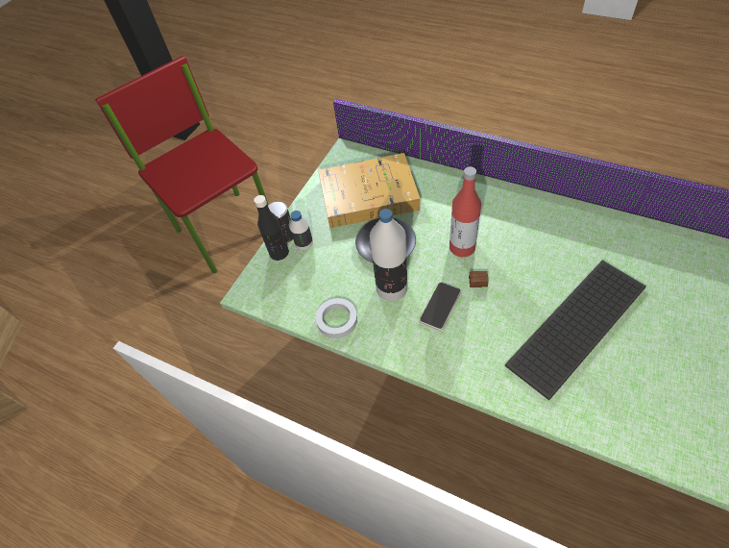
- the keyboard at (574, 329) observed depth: 4.3 feet
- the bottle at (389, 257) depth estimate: 4.2 feet
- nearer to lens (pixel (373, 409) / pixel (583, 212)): pixel (583, 212)
